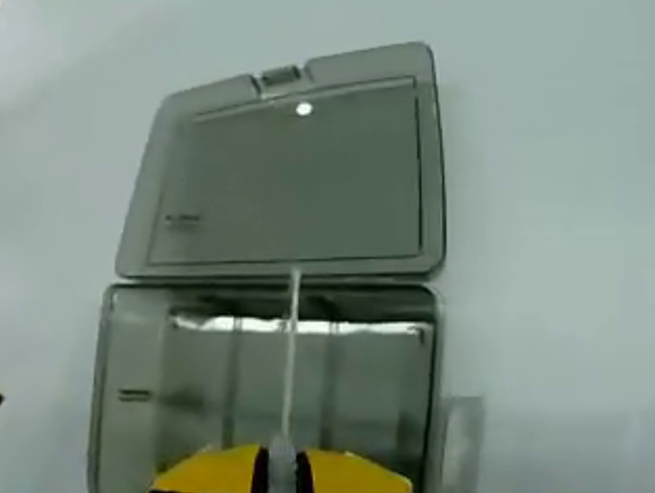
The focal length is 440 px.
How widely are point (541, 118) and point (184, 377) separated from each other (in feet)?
0.768

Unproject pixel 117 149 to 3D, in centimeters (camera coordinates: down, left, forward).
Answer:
(-7.5, 15.8, 30.4)

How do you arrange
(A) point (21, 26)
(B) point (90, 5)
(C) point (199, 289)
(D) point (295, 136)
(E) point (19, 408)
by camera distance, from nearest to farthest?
(C) point (199, 289)
(D) point (295, 136)
(E) point (19, 408)
(B) point (90, 5)
(A) point (21, 26)

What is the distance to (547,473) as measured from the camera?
157 mm

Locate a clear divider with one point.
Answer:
(297,356)

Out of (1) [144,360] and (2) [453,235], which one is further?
(1) [144,360]

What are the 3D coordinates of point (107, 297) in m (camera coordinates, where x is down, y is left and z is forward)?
(0.026, 0.112, 0.205)

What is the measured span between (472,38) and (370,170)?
0.110 meters

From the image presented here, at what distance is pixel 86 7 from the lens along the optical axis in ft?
1.343

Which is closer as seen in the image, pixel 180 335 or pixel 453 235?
pixel 453 235

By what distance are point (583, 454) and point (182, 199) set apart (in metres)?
0.236

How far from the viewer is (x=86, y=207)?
299 millimetres

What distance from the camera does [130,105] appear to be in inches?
12.36

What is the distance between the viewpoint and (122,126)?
310 mm

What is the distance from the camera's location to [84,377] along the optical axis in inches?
10.13

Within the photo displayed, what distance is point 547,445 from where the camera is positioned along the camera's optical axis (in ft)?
0.528

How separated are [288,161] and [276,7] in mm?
150

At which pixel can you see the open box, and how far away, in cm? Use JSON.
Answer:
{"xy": [109, 395], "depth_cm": 19.6}

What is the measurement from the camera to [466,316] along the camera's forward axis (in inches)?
7.48
